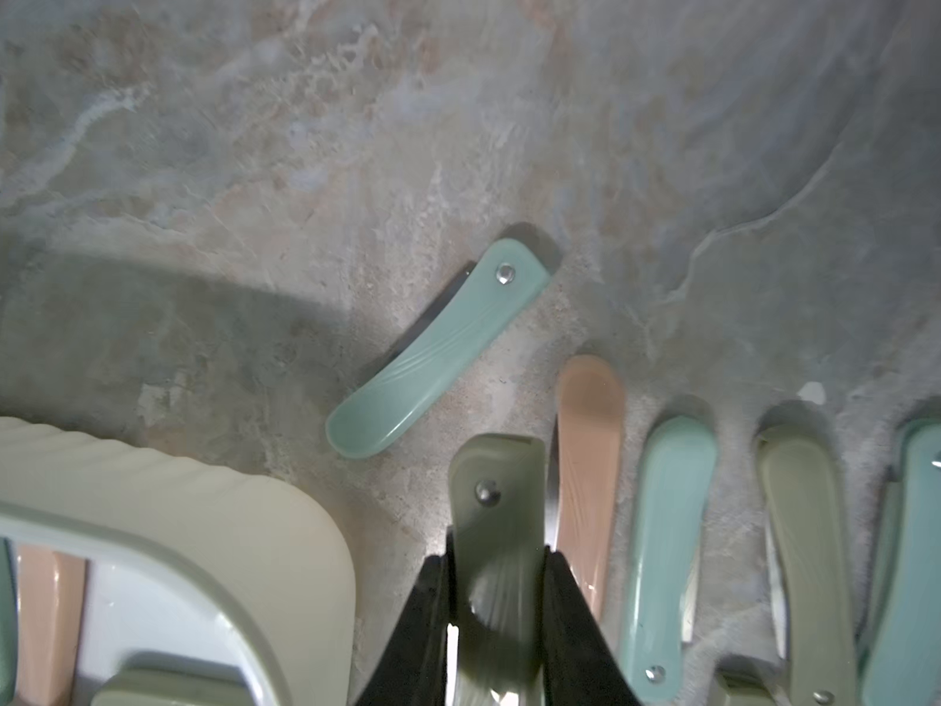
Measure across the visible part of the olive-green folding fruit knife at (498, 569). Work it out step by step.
Actual span ≈ 2.0 cm
Edge pixels: (453, 569), (543, 569)
Span in the image = 543 − 453 = 90 px
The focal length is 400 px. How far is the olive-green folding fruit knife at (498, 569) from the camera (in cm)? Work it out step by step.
Distance = focal length × actual span / span in the image = 400 × 2.0 / 90 = 8.9 cm
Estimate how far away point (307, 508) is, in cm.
14.8
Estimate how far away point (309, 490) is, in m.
0.158
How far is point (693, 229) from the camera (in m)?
0.135
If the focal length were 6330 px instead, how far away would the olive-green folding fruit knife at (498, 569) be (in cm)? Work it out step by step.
Distance = focal length × actual span / span in the image = 6330 × 2.0 / 90 = 140.7 cm
